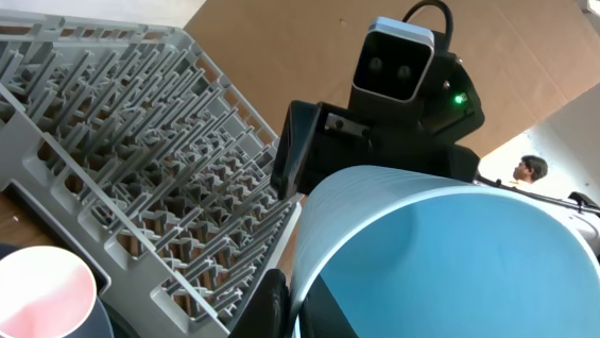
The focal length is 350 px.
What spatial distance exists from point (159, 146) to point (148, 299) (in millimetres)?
279

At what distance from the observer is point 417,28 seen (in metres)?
0.219

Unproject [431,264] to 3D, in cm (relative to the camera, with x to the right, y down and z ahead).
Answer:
(5.4, 3.9, 14.2)

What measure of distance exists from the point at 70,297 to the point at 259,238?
34.9 centimetres

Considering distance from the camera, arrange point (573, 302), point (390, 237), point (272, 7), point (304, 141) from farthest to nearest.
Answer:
point (272, 7) → point (304, 141) → point (390, 237) → point (573, 302)

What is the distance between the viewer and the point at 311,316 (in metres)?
0.069

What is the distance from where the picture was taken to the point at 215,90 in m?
0.725

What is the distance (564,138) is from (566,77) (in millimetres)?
2901

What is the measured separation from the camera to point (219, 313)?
47.7 centimetres

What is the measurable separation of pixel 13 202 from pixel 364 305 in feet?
1.338

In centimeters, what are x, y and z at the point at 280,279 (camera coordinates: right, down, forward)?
(-0.5, 2.7, 8.6)

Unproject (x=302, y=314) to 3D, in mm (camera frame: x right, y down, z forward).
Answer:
(0, 31, 75)

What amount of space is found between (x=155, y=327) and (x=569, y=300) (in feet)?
1.264

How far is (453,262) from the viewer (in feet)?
0.435

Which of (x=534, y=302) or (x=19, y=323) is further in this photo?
(x=19, y=323)

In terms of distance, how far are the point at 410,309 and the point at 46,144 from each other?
0.370m

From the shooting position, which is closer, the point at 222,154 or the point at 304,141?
the point at 304,141

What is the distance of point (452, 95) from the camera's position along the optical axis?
0.276m

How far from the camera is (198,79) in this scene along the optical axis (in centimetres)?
77.2

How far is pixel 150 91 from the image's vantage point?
595 mm

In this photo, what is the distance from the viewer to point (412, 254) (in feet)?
0.490

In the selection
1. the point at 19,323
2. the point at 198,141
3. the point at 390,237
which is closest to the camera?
the point at 390,237

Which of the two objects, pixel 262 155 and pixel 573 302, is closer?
pixel 573 302
